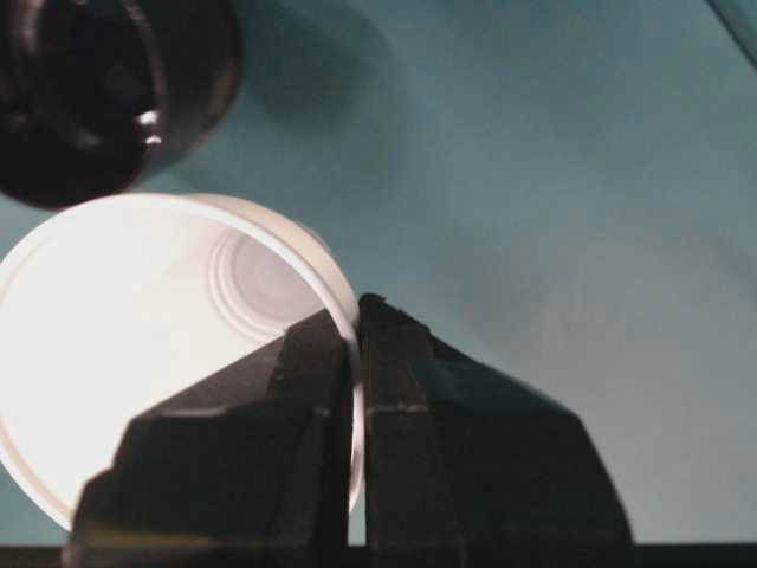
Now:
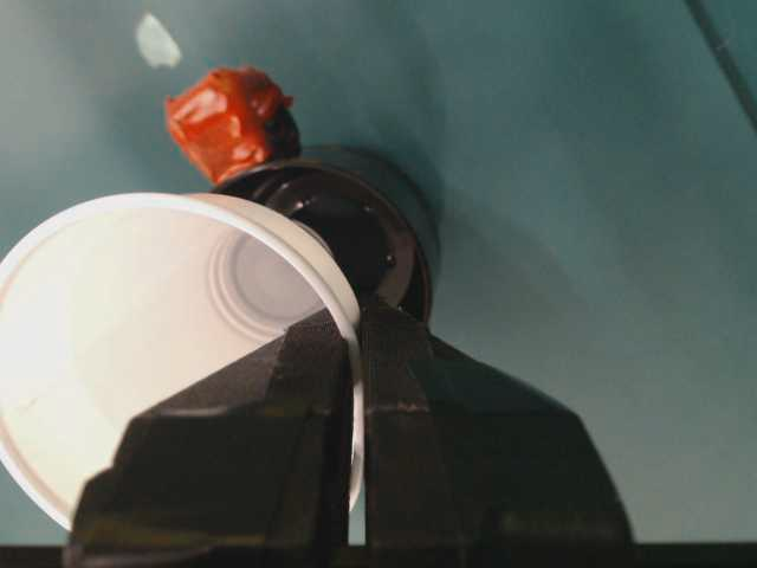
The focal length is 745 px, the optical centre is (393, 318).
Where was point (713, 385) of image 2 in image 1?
[578, 129]
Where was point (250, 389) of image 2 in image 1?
on the gripper
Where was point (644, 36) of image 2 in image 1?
out of view
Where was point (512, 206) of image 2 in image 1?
out of view
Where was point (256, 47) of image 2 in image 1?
out of view
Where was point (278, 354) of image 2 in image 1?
on the gripper
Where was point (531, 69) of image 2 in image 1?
out of view
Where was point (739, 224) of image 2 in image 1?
out of view
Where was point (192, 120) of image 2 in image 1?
out of view
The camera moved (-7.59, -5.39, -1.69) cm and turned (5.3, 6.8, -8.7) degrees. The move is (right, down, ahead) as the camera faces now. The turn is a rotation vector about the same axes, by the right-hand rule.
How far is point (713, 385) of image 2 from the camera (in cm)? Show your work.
In image 1: (578, 129)
Lens distortion: small
Without the rotation = (578, 129) rotated by (-5.3, -6.8, 8.7) degrees = (504, 226)
Disparity in x = 504 - 713 = -209 px
Pixels from centre = 504 - 393 = 111 px
Depth = (focal length · move right - pixels from centre · move ahead) / disparity = (745 · (-7.59) - 111 · (-1.69)) / (-209) = (-5654.55 - (-187.59)) / (-209) = -5466.96 / (-209) = 26.2 cm
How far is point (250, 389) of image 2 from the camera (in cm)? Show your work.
In image 1: it moves with the camera, so can't triangulate
Depth ≈ 7.5 cm
